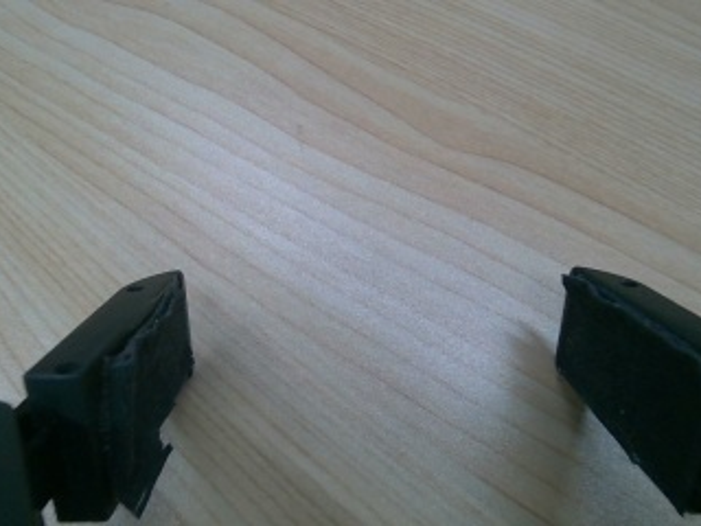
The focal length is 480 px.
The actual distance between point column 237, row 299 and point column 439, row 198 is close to 0.06 m.
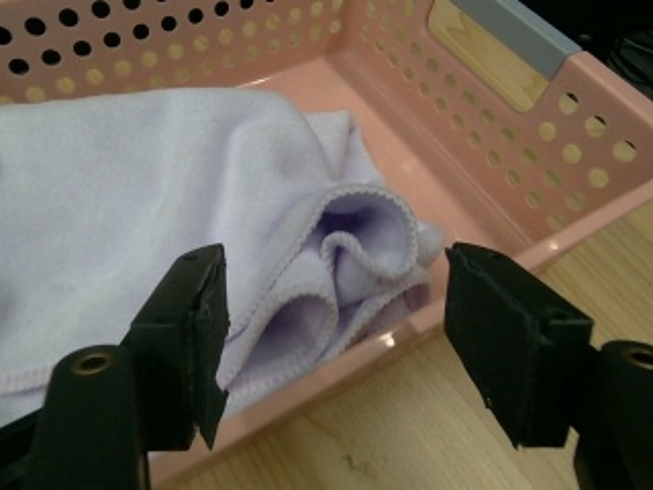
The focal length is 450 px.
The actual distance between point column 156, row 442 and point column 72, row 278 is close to 0.11 m.
